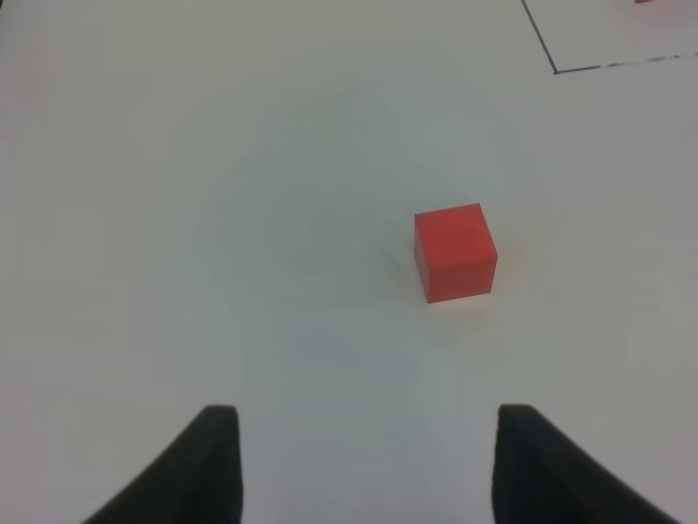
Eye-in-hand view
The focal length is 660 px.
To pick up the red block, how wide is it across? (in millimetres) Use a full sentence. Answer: From the image, the width of the red block is estimated at 45 mm.
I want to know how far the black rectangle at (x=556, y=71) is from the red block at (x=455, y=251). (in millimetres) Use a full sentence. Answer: The direct distance between the black rectangle and the red block works out to 226 mm.
